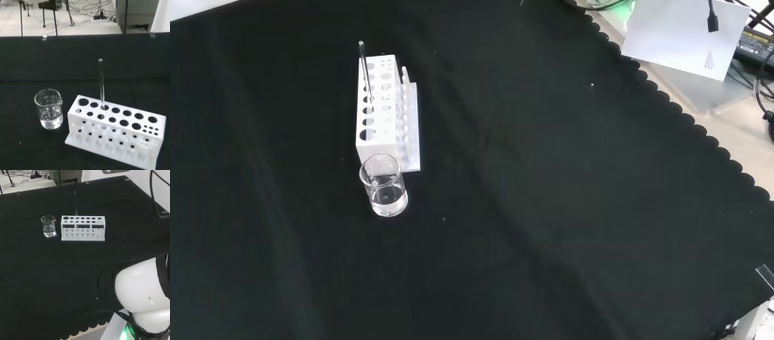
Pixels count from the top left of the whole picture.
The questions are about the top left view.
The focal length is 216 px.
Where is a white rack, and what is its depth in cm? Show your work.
Pixel: (115, 133)
Opposite edges: (68, 120), (161, 144)
Size in pixels = sqrt((161 - 68)^2 + (144 - 120)^2) = 96 px
Physical size ≈ 22.6 cm
Depth = focal length * physical size / size in pixels = 216 * 22.6 / 96 = 50.9 cm
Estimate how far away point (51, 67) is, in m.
0.827
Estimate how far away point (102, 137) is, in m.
0.531
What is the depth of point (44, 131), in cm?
60.0
